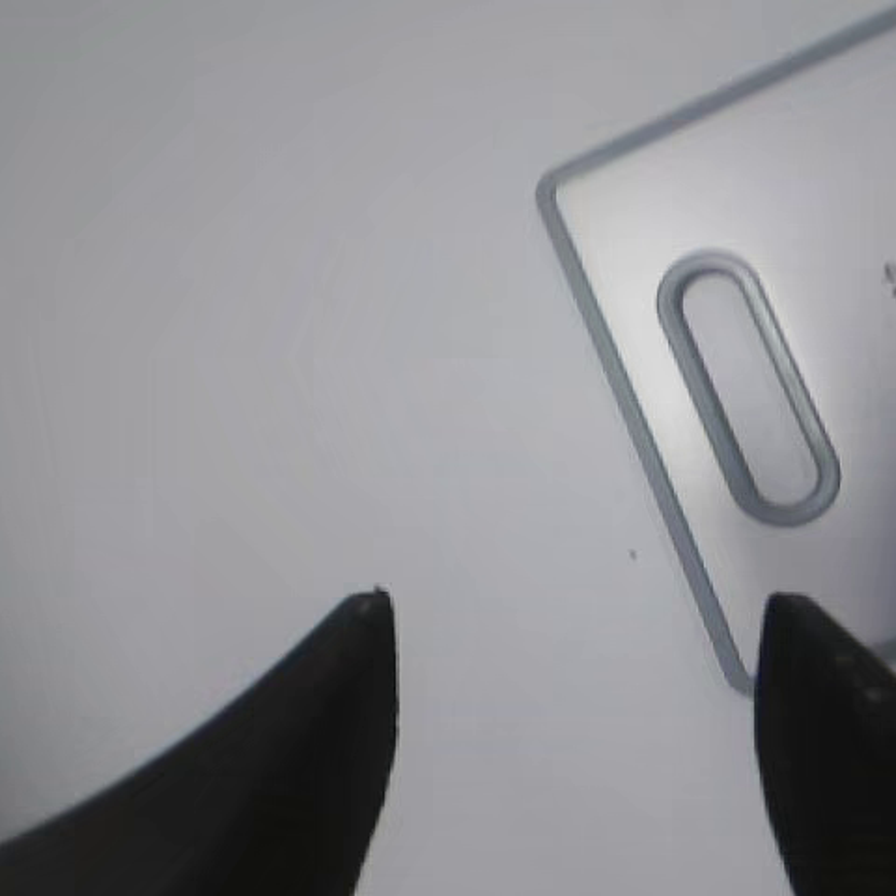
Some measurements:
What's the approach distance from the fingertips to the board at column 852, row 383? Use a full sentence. Projected onto the approach axis, the distance from the fingertips to the board at column 852, row 383 comes to 21.8 cm.
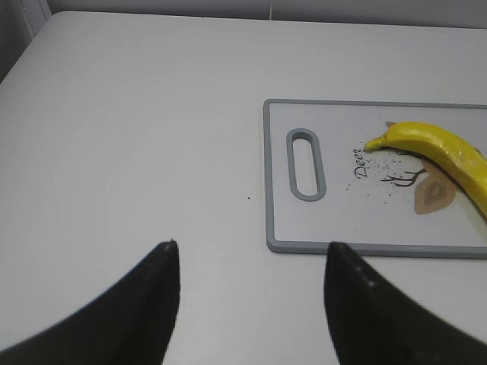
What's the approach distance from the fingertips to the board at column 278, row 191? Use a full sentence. Projected onto the approach axis, the distance from the fingertips to the board at column 278, row 191 comes to 27.9 cm.
